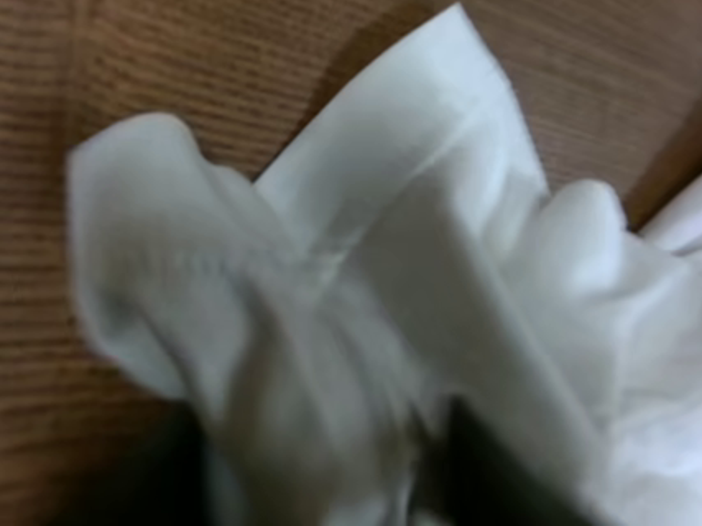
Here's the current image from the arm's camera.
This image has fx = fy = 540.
Q: Is the gripper lined up with the white fabric at (352, 290) to within 2 inches? Return JSON.
A: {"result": true}
Q: Need depth of the white fabric at (352, 290) from the camera. Measure in inches. Return JSON.
A: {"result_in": 4}
